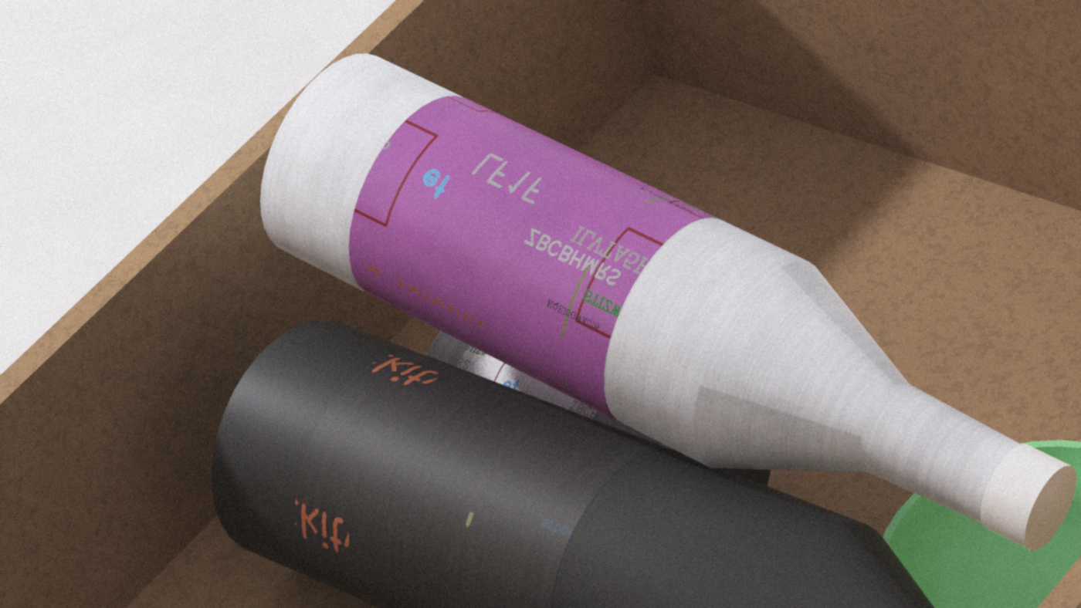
How far off is the bottle @ column 621, row 296 from whoever took this picture?
Options: 1.45 m | 2.20 m | 0.96 m
Answer: 1.45 m
How far off is the spot at pixel column 1049, row 562 from whoever took this picture?
Options: 2.52 m | 0.54 m | 0.91 m | 1.51 m
Answer: 1.51 m
How far off is the spot at pixel column 650, row 227 from whoever took this picture?
Options: 1.46 m | 0.70 m | 1.01 m
Answer: 1.46 m
How far off is the spot at pixel column 85, row 449 from whoever took this picture?
Options: 0.90 m | 1.56 m | 0.51 m | 2.72 m
Answer: 1.56 m
How far off is the spot at pixel column 385, row 177 from whoever took this picture?
Options: 0.71 m | 1.03 m | 0.48 m | 1.50 m
Answer: 1.50 m
How far off is the spot at pixel column 25, row 604 from whoever took this picture?
Options: 4.85 m | 0.89 m | 1.56 m | 2.75 m
Answer: 1.56 m
